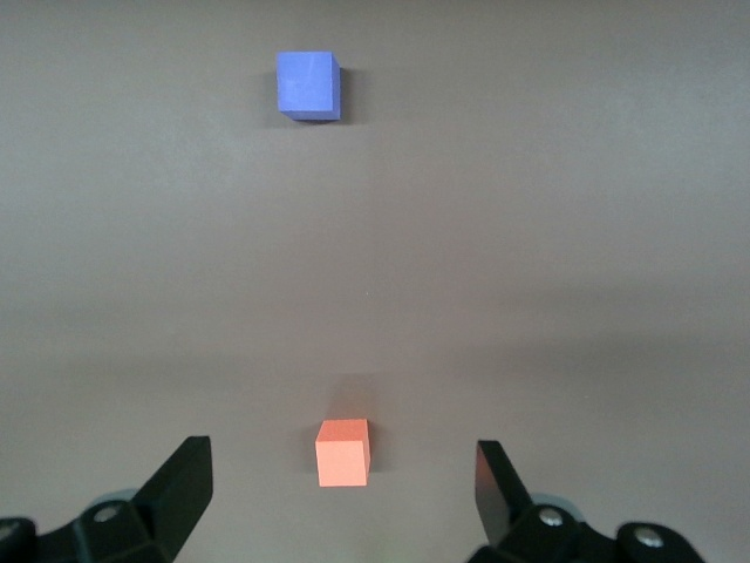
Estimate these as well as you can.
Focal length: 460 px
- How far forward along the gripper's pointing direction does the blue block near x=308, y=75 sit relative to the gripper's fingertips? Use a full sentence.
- The axial distance from the jaws to the blue block near x=308, y=75 is 0.36 meters.
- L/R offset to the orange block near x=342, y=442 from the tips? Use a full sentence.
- The lateral move that lines the hand up with the orange block near x=342, y=442 is 0.03 meters left.
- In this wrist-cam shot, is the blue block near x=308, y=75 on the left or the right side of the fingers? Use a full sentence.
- Relative to my fingers, the blue block near x=308, y=75 is on my left.
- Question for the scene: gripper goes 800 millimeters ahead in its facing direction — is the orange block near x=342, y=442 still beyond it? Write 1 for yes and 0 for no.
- 0
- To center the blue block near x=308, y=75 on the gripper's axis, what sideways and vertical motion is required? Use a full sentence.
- The sideways and vertical offset from the gripper's axis to the blue block near x=308, y=75 is 0.06 meters left and 0.24 meters up.
